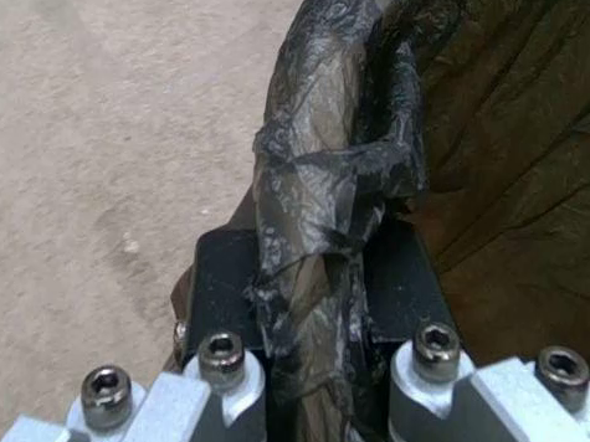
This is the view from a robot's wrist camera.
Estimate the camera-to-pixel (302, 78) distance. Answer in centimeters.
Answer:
12.7
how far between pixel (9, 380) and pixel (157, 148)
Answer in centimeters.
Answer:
29.6
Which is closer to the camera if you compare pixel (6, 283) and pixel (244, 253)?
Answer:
pixel (244, 253)
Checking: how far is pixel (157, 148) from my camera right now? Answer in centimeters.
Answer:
81.5
